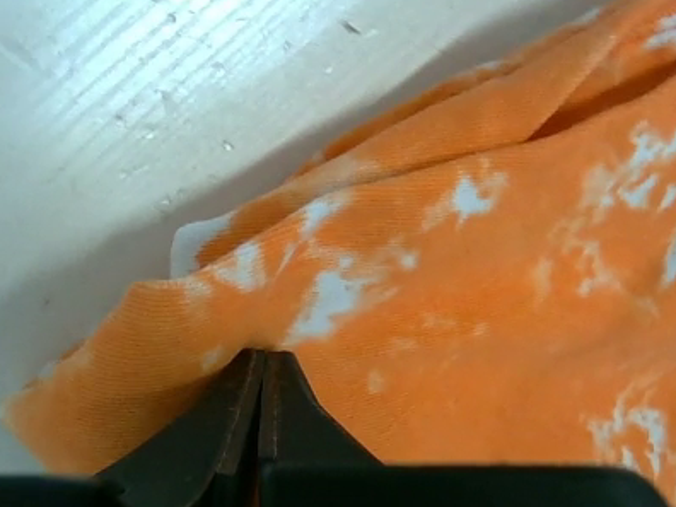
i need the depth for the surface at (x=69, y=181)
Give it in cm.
Approximately 14.3cm.
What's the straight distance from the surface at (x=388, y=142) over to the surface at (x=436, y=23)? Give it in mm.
Approximately 40mm.
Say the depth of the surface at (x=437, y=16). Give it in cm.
Approximately 17.5cm.
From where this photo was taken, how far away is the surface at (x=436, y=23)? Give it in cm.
Approximately 17.5cm.
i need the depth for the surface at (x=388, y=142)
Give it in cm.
Approximately 15.7cm.
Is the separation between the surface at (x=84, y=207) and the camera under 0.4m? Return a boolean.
True
